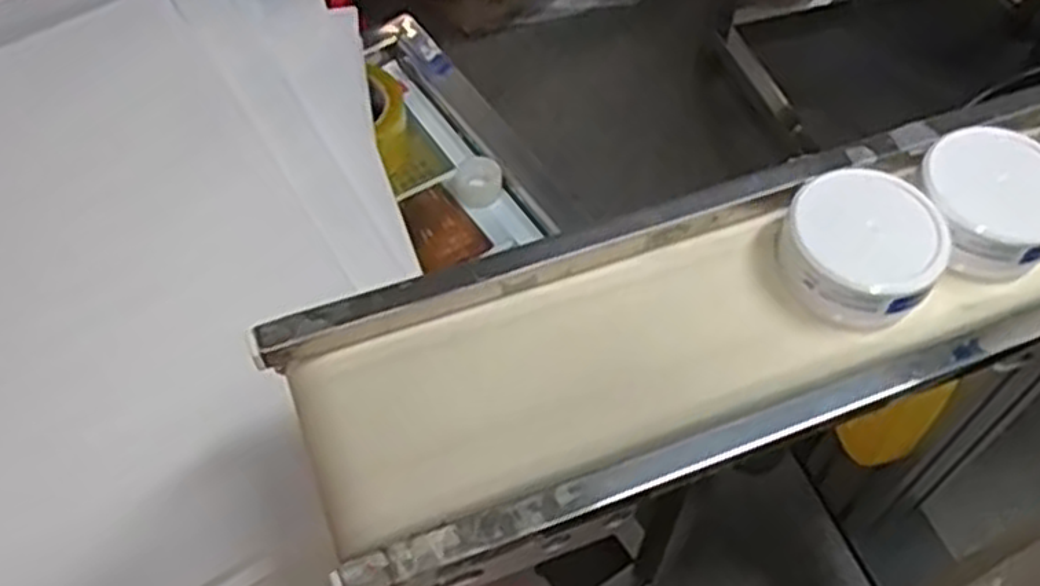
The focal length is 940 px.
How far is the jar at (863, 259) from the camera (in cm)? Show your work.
Endpoints: (776, 249), (951, 249)
True size ≈ 8.8 cm
Size in the image = 951 − 776 = 175 px
Depth = focal length × true size / size in the image = 940 × 8.8 / 175 = 47.3 cm
